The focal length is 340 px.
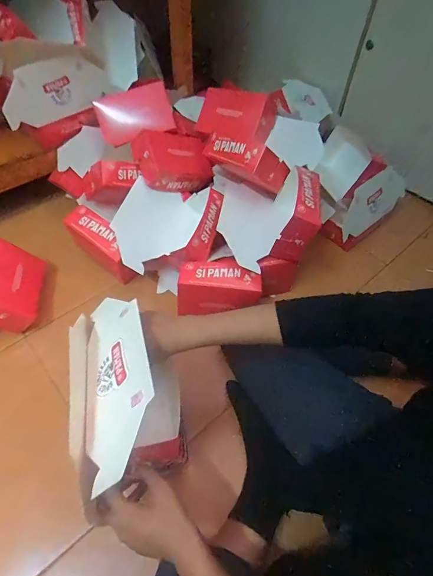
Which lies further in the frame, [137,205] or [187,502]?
[137,205]

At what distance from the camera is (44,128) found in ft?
2.88

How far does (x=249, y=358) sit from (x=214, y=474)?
205mm

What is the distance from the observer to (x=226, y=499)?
55.8 centimetres

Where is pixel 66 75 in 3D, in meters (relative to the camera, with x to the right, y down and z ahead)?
(-0.360, -0.510, 0.814)

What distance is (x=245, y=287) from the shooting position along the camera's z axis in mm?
690

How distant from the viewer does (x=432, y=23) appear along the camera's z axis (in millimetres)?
740

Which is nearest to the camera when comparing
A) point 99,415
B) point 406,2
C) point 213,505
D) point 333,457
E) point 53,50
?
point 99,415

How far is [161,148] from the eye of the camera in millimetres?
798

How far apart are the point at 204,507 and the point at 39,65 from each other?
96.5 cm

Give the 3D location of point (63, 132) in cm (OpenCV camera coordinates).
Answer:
(-40.3, -41.1, 89.3)

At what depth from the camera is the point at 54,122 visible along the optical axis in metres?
0.88

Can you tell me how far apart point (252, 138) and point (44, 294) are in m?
0.64

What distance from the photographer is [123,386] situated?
422 millimetres

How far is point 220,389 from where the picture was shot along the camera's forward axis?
767 mm

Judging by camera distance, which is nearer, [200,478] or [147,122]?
[200,478]

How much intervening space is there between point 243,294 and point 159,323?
26.1 cm

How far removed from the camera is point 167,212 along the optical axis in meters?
0.86

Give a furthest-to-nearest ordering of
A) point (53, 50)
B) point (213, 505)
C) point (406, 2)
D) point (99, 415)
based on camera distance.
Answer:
point (53, 50) > point (406, 2) > point (213, 505) > point (99, 415)

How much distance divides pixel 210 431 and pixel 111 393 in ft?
0.90

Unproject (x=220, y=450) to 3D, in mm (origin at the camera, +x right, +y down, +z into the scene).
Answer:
(8, 290, 603)

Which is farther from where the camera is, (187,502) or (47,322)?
(47,322)

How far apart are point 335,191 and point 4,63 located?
93.7 cm
